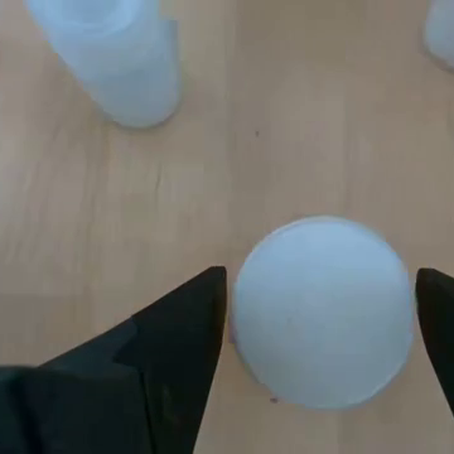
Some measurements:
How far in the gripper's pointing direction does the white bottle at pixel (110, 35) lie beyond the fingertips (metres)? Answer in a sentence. The approach-axis offset between the TCP and the white bottle at pixel (110, 35) is 0.020 m.
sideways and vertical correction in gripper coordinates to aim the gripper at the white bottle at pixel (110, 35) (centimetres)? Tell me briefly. Move 5.5 cm left and 6.5 cm up.
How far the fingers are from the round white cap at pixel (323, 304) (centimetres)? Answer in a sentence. The round white cap at pixel (323, 304) sits 1.6 cm from the gripper's fingertips.
